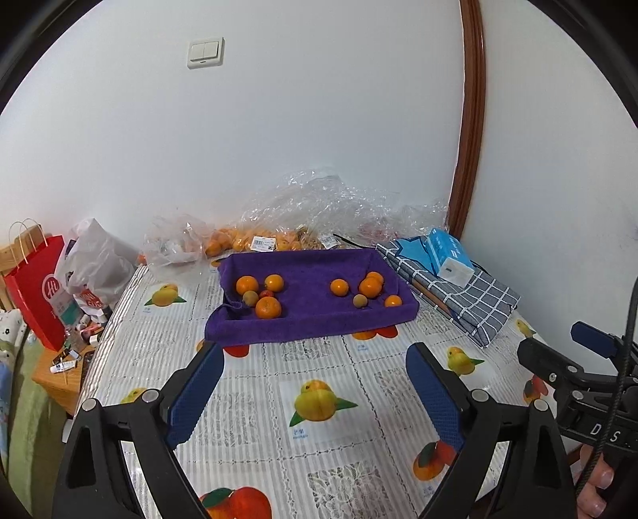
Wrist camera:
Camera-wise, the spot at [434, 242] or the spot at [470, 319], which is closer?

the spot at [470, 319]

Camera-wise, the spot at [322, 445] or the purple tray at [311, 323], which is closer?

the spot at [322, 445]

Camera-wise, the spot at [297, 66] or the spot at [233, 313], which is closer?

the spot at [233, 313]

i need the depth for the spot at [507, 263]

58.1 centimeters

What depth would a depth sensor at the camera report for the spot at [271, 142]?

54.4 centimeters

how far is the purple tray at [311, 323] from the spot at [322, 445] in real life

17.9 centimeters

